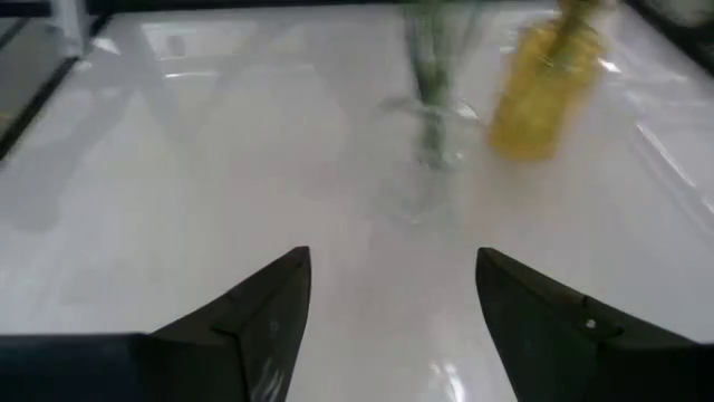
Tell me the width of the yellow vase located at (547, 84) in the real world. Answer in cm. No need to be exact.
6 centimeters
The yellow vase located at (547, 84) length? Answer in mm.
108 millimeters
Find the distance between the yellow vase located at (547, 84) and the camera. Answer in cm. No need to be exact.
28 centimeters
